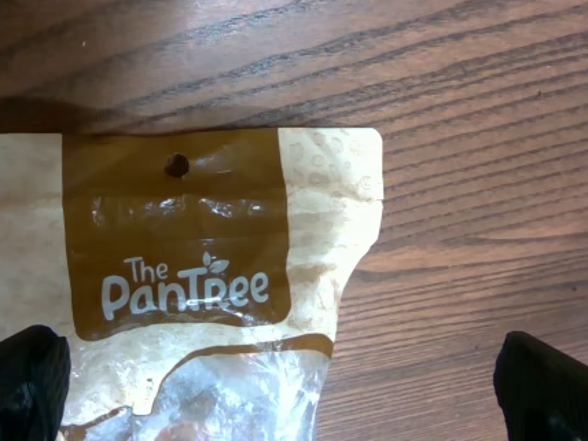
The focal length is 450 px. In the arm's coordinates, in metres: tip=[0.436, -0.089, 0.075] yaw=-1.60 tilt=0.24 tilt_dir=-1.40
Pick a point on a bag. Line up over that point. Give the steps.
Bag: at (177, 256)
Going straight down, the gripper lands at: (233, 234)
Offset right in the picture ≈ -0.018 m
Offset up in the picture ≈ -0.004 m
Picture right, in the arm's axes = (cos(yaw), sin(yaw)) = (cos(-1.60), sin(-1.60)) = (-0.029, -1.000)
Picture up, in the arm's axes = (-sin(yaw), cos(yaw)) = (1.000, -0.029)
Move = offset right × picture right + offset up × picture up = -0.018 × (-0.029, -1.000) + (-0.004) × (1.000, -0.029) = (-0.003, 0.018) m
Goal = tip + move = (0.436, -0.089) + (-0.003, 0.018) = (0.433, -0.071) m
Length of the move = √((-0.003)² + 0.018²) = 0.018 m
Lined up before the move (within 0.02 m)? 0.018 < 0.02, so yes
